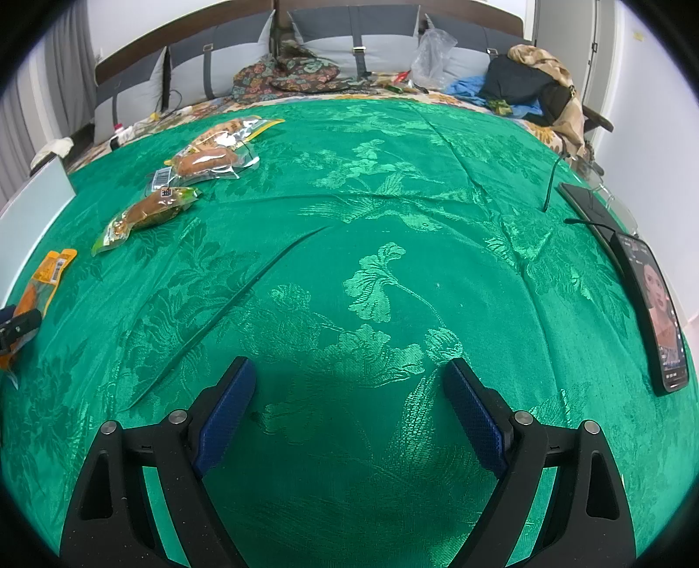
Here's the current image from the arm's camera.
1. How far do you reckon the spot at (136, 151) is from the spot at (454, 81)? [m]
1.164 m.
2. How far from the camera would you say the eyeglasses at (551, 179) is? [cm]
23.8 cm.
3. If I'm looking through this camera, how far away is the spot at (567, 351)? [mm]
113 mm.
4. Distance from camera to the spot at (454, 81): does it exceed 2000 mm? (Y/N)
N.
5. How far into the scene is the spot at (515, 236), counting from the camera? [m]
0.169 m.
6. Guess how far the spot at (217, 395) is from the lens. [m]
0.080 m.
